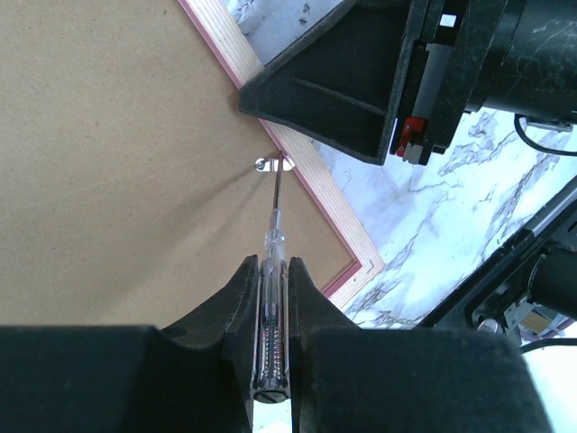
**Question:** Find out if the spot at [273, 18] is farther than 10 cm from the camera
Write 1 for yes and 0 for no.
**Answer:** 1

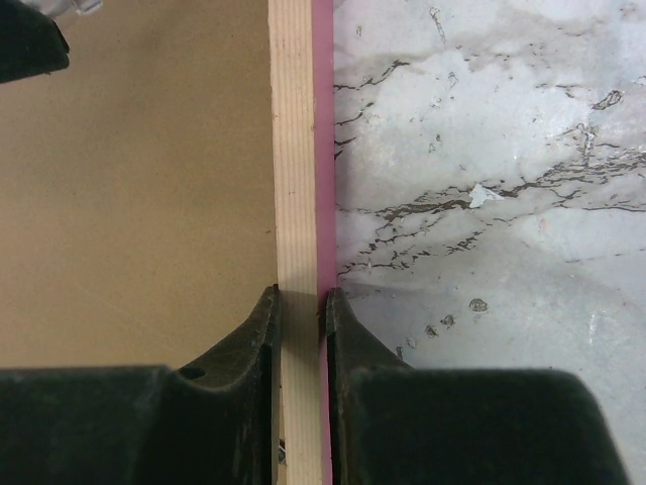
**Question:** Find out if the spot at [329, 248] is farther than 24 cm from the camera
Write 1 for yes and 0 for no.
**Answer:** 0

